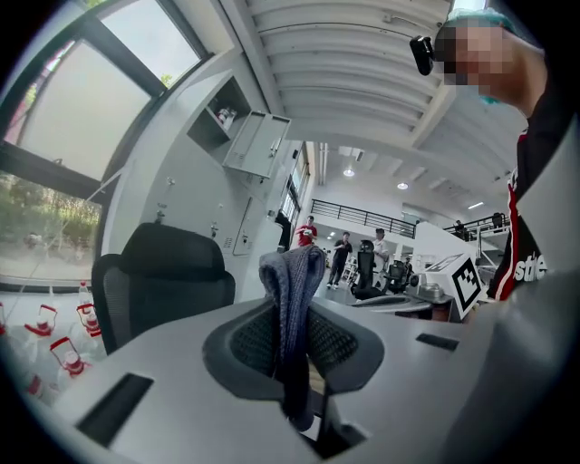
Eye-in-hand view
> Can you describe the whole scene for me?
This is a bright indoor workspace with a white ribbed ceiling, tall windows on the left and a railed upper level at the back. One person is close by on the right, and a few others are standing farther away.
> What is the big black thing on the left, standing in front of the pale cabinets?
It is a black office chair with a headrest.
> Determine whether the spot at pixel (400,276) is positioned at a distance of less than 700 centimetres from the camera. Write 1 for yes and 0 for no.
1
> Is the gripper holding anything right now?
Yes, it is holding a grey-blue piece of ribbed fabric between its two dark jaws.
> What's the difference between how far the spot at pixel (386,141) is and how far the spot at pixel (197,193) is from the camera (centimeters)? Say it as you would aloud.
Ninety centimetres
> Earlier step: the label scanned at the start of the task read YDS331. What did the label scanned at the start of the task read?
The label read YDS331.
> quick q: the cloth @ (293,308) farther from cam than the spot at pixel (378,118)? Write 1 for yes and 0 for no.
0
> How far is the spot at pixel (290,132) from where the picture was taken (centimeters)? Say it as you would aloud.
One hundred eighty-six centimetres
